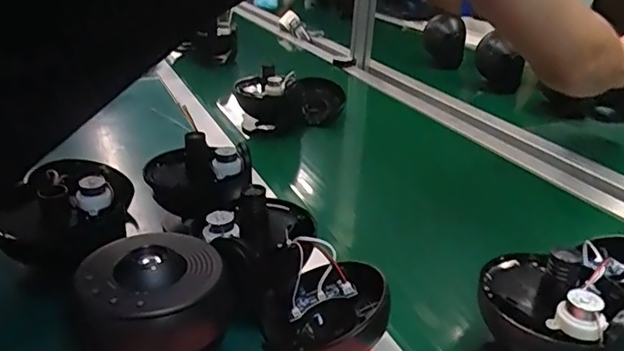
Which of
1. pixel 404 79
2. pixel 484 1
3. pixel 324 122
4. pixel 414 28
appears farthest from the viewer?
pixel 414 28

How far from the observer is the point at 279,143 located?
0.90 metres

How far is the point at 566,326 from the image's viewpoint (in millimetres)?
384

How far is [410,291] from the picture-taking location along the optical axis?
1.50 metres

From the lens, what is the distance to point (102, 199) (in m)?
0.51

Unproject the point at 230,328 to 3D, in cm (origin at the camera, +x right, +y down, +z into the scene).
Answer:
(-7.0, 13.2, 45.8)

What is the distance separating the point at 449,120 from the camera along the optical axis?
99.1 centimetres

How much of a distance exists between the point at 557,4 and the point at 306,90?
1.530ft

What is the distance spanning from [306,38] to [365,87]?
0.934ft

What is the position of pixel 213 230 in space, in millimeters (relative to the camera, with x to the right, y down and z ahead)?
(-84, 48, 455)

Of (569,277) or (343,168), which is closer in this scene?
(569,277)

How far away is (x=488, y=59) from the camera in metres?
1.13

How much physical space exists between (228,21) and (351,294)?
2.822 feet

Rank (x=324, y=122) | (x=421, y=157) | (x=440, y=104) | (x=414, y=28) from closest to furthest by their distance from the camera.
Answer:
1. (x=324, y=122)
2. (x=440, y=104)
3. (x=421, y=157)
4. (x=414, y=28)

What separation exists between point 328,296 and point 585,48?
36.3cm

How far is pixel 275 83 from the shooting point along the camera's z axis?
0.83m

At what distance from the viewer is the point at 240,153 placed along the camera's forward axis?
59.0 cm

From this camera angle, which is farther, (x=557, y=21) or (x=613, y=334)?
(x=557, y=21)

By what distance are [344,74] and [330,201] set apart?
1.276ft

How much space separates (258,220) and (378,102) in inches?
34.47

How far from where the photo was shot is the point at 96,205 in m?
0.51

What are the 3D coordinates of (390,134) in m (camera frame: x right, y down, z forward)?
(0.201, -0.106, 1.357)

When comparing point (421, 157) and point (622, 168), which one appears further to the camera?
point (421, 157)
